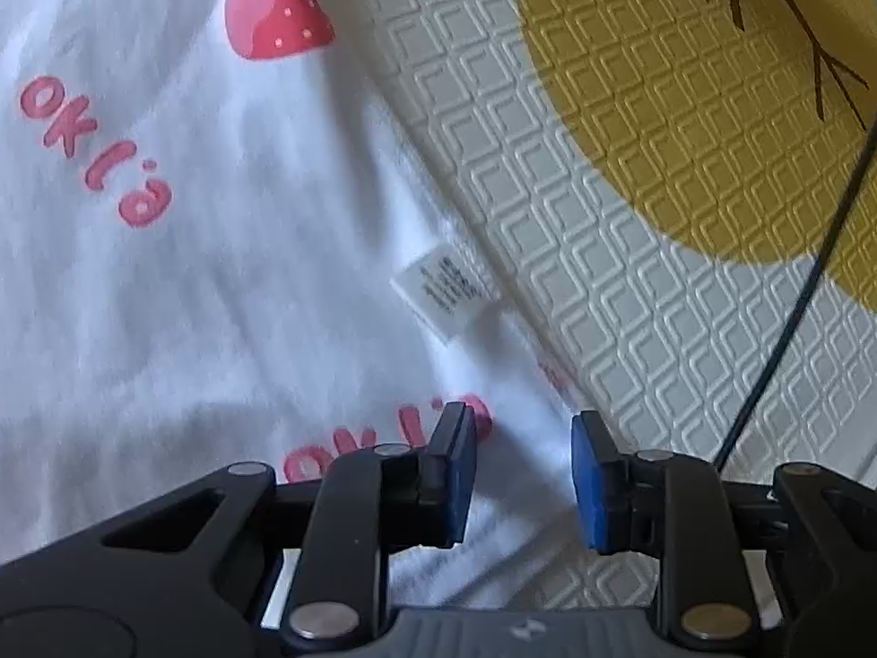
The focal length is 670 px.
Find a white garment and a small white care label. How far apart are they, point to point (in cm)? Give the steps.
White garment: at (116, 216), depth ~ 12.5 cm
Small white care label: at (439, 285), depth ~ 15.3 cm
Difference across the image ~ 7.0 cm
Depth difference = 15.3 - 12.5 = 2.8 cm
Total distance = sqrt(difference across the image**2 + depth difference**2) = sqrt(7.0**2 + 2.8**2) = 7.5 cm
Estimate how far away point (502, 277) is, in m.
0.170
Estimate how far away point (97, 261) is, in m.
0.121
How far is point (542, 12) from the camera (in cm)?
20.0
